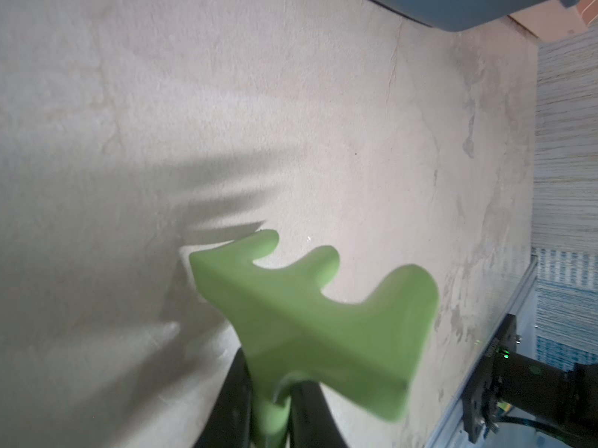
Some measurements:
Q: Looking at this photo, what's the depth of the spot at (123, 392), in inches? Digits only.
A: 2.9
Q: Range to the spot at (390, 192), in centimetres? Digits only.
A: 17.5
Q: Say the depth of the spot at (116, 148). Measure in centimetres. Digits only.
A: 6.8
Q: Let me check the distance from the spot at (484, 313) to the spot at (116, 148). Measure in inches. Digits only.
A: 16.8
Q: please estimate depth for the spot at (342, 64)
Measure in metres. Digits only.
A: 0.131
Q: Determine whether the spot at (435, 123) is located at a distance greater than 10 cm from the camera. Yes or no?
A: yes
